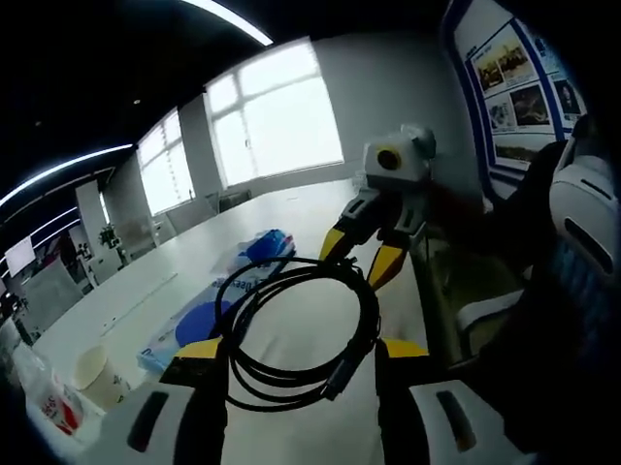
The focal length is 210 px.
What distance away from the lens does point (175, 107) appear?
244.6cm

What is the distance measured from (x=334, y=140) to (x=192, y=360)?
2.363 m

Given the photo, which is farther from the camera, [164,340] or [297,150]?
[297,150]

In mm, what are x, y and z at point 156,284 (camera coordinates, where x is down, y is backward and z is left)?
(109, -451, 422)

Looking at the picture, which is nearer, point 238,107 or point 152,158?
point 238,107

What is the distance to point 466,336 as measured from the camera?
34.8cm

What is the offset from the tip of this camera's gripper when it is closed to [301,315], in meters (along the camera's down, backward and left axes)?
(0.042, -0.136, 0.007)

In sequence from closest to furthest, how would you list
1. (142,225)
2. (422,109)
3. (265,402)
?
(265,402)
(422,109)
(142,225)

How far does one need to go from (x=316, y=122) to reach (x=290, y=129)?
0.336 m

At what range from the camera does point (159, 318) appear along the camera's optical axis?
0.974 feet

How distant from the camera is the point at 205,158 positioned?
2.664 m

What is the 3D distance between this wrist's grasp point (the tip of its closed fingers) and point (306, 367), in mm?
92

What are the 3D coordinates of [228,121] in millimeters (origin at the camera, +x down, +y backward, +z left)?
(-1762, -2373, 1132)

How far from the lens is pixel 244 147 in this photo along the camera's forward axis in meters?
2.468

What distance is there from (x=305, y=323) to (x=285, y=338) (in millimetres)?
33

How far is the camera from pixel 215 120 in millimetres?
2424

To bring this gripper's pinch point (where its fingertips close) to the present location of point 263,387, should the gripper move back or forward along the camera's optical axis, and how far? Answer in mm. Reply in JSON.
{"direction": "forward", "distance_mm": 38}

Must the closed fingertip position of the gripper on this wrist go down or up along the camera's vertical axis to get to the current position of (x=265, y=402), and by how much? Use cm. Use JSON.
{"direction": "down", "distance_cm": 9.5}

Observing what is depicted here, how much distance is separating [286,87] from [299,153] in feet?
2.962

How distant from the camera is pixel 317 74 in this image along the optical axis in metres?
1.760

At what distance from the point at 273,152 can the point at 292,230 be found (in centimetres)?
211.8

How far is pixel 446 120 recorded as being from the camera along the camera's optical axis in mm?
1460

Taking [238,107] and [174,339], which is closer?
[174,339]

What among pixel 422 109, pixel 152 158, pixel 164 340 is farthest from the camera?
pixel 152 158

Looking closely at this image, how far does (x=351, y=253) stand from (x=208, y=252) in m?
0.458

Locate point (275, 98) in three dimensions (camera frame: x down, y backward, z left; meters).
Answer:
(-1.830, -2.049, 0.411)

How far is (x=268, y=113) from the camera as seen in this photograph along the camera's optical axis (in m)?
2.166
